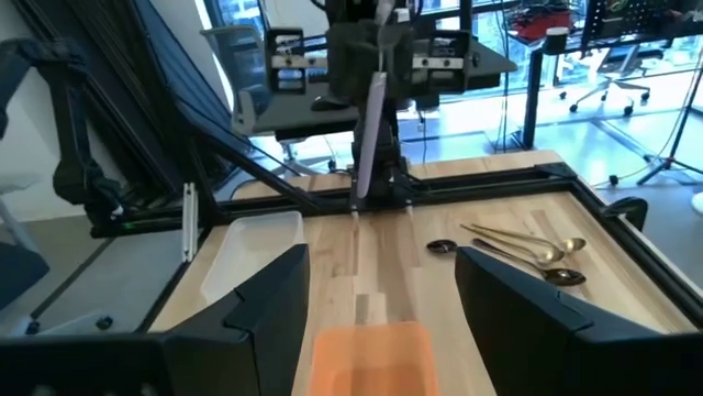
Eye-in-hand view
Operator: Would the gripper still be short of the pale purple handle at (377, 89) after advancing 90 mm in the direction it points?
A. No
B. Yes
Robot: B
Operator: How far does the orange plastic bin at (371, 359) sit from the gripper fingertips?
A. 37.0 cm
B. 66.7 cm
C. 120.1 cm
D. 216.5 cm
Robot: A
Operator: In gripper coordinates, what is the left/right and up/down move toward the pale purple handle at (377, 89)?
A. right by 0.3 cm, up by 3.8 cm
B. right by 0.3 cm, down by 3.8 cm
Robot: A
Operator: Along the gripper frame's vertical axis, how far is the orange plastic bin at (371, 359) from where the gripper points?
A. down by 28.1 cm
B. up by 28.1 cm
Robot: A
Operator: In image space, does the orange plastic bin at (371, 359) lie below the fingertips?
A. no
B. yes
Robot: B
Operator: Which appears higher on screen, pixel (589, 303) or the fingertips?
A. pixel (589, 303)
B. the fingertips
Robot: B
